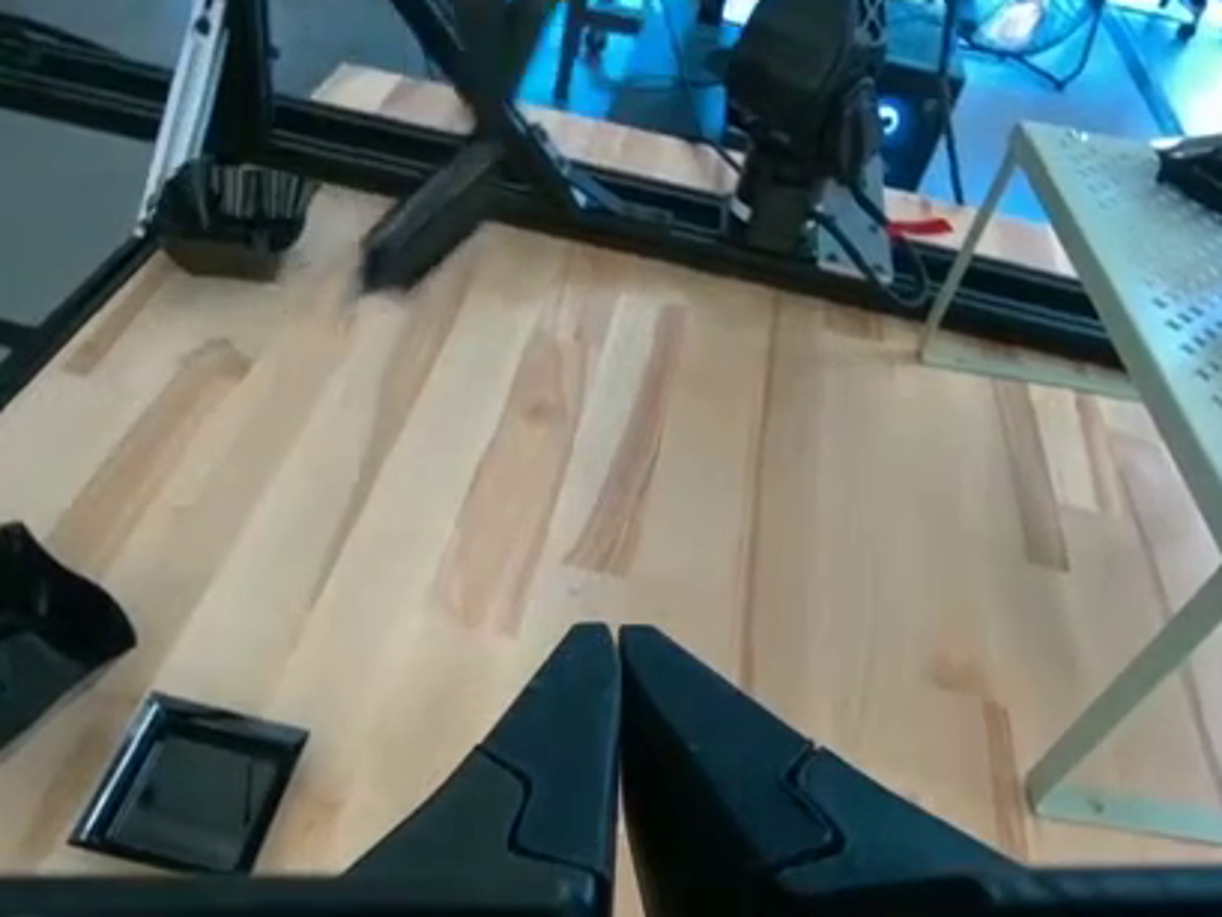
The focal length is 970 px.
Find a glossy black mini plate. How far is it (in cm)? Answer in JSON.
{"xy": [186, 799], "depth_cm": 34.4}
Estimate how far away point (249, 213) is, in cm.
59.1
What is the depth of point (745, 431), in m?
0.539
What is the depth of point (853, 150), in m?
0.579
